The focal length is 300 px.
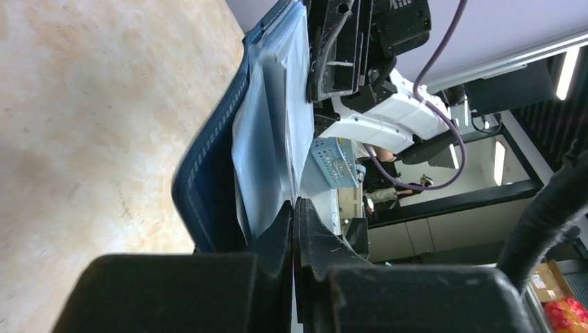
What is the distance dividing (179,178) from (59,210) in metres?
0.182

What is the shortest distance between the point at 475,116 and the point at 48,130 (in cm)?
97.2

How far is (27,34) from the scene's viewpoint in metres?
0.218

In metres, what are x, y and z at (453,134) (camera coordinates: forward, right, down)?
(0.514, 0.267, -0.056)

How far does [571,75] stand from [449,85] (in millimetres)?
3489

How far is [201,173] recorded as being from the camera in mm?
94

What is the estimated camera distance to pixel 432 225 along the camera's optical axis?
4.147 m

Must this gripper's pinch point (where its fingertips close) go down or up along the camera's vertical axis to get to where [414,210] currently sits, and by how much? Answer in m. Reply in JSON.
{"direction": "down", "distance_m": 0.602}

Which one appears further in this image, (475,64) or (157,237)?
(475,64)

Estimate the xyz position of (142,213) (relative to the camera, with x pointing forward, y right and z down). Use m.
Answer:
(0.274, -0.144, 0.043)

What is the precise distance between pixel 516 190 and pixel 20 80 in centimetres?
481.3

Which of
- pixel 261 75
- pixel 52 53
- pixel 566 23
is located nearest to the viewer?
pixel 261 75

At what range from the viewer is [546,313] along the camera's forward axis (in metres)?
2.674

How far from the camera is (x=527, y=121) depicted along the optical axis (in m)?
4.092

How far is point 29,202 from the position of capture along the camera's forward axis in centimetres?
19.3

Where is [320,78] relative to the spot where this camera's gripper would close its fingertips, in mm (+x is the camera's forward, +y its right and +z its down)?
(43, 14, -76)

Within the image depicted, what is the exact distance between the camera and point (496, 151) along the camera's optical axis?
4.176 m

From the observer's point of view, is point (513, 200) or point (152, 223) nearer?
point (152, 223)

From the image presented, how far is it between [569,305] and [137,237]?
364.3cm

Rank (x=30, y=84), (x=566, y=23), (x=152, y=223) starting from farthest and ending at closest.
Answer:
(x=566, y=23)
(x=152, y=223)
(x=30, y=84)

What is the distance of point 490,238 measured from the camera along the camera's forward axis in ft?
12.988

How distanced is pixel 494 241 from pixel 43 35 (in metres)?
4.780

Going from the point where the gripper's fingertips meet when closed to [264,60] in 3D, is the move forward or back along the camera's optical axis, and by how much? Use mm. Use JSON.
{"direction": "back", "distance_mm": 25}

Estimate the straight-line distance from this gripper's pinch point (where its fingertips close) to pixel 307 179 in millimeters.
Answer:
613

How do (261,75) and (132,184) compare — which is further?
(132,184)

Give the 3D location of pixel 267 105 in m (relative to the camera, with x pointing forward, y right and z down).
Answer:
(0.131, -0.014, -0.027)

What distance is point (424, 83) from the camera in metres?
0.790
